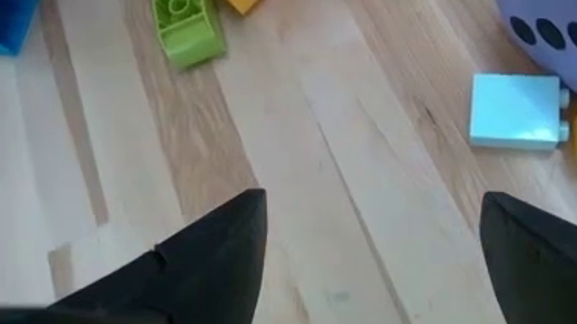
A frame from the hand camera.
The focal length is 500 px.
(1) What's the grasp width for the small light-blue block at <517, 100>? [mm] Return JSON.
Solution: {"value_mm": 38}
